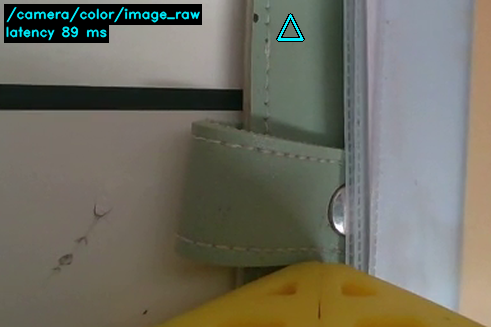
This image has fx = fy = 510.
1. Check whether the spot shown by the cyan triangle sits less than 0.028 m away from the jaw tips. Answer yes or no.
no
